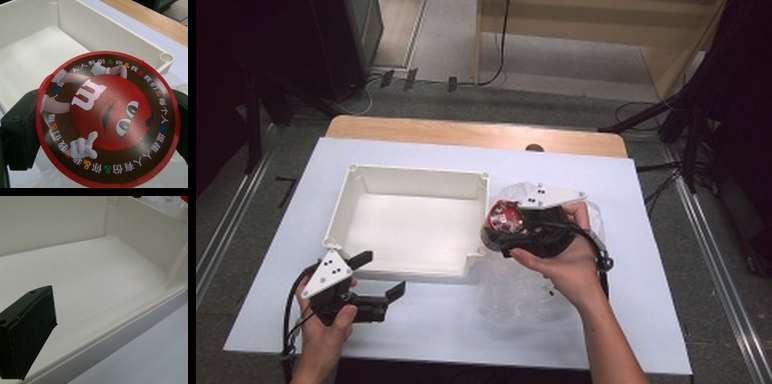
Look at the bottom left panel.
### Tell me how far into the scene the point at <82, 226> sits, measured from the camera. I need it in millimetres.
302

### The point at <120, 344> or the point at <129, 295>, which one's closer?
point at <120, 344>

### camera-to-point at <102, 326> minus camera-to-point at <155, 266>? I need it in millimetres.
-83

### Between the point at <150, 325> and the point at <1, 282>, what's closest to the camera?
point at <150, 325>

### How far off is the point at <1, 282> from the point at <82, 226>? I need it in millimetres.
160

